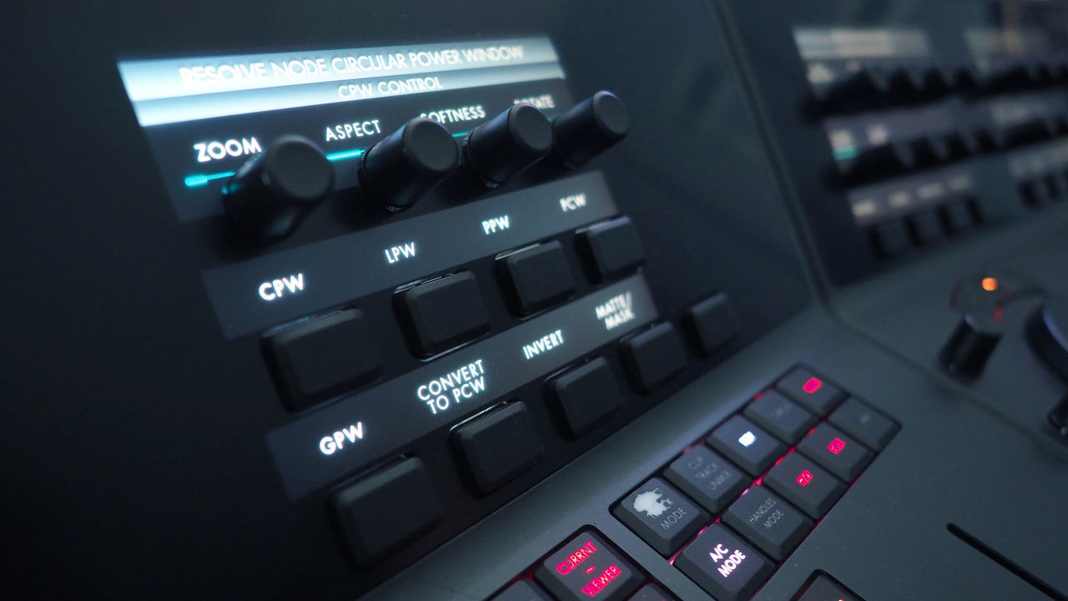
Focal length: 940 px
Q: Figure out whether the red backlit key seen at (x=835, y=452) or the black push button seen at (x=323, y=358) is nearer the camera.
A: the black push button
